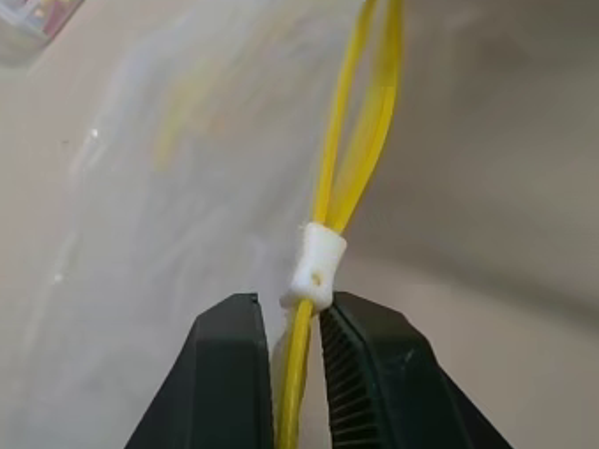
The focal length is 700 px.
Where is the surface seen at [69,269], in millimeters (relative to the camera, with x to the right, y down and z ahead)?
(-79, 15, 232)

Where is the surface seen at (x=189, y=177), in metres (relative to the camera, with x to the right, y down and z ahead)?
(-0.035, -0.015, 0.218)

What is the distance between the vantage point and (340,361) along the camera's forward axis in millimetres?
86

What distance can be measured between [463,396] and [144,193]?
17.4 centimetres

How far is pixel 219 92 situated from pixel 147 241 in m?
0.06

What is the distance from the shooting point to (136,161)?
24.3 cm

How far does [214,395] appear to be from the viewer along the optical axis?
7.0 centimetres

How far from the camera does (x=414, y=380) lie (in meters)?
0.07

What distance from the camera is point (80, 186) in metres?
0.26

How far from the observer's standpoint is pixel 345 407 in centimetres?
8.0

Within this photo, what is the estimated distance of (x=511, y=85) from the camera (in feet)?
0.57

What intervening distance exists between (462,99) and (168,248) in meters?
0.09

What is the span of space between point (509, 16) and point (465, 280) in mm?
75

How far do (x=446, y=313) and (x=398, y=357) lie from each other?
0.259 feet

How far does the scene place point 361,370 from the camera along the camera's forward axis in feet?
0.25

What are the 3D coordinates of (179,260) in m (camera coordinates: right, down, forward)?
(-0.035, 0.010, 0.199)

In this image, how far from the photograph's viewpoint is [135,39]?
302 millimetres
